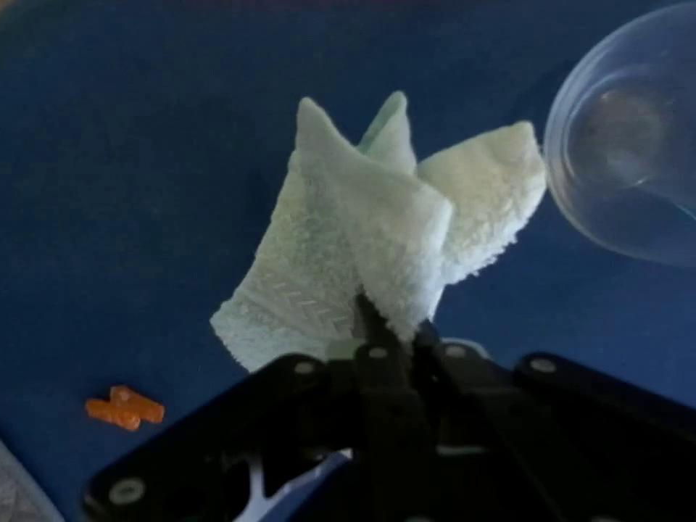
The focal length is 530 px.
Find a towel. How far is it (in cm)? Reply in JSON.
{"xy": [391, 223], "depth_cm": 14.3}
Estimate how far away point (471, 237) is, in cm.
15.0
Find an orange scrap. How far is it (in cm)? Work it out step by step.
Position in the image: (127, 399)
Edges: (110, 391), (163, 416)
Apparent span = sqrt((163 - 110)^2 + (416 - 391)^2) = 59 px
Real span ≈ 3.1 cm
Depth = focal length * real span / apparent span = 530 * 3.1 / 59 = 27.8 cm
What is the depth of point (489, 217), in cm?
14.9
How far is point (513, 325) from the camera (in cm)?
26.5
